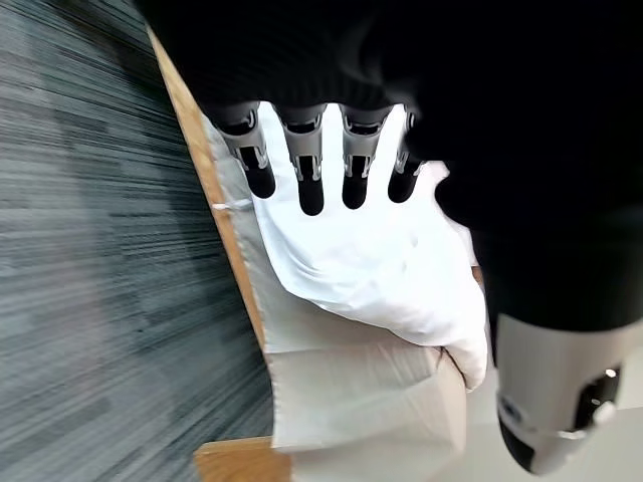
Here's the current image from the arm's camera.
- For this image, is the camera closer to pixel (74, 218) or not, when compared with pixel (314, 223)? Answer in JSON.
- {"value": false}
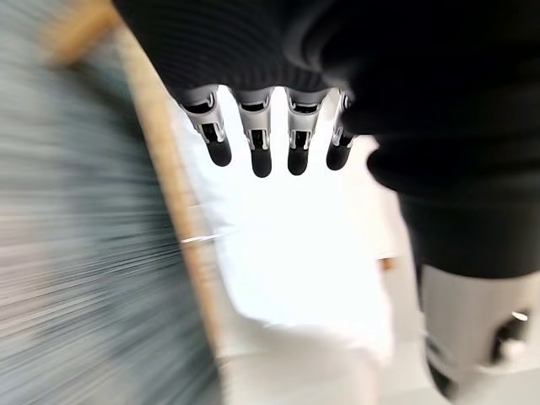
- For this image, is the camera closer to pixel (42, 237) or not, when compared with pixel (126, 183)? Answer in JSON.
- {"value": true}
